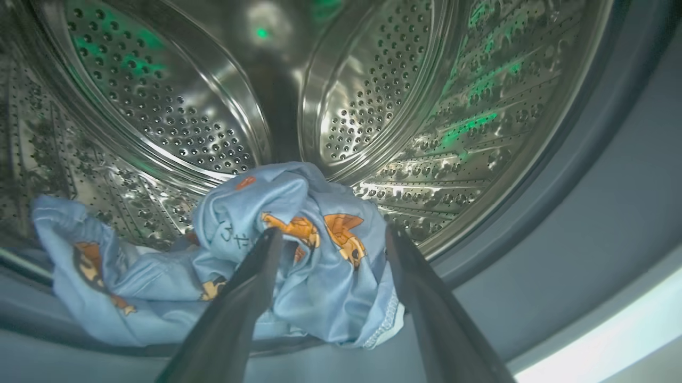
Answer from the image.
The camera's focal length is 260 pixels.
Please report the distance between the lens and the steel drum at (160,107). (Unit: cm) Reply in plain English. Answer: From where the picture was taken, the steel drum at (160,107) is about 33.5 cm away.
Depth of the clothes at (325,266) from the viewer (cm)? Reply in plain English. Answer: The depth of the clothes at (325,266) is 16.2 cm.
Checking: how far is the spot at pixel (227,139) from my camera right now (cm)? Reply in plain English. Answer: The distance from the camera to the spot at pixel (227,139) is 37.3 cm.
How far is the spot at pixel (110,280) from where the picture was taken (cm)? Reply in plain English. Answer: The depth of the spot at pixel (110,280) is 14.0 cm.
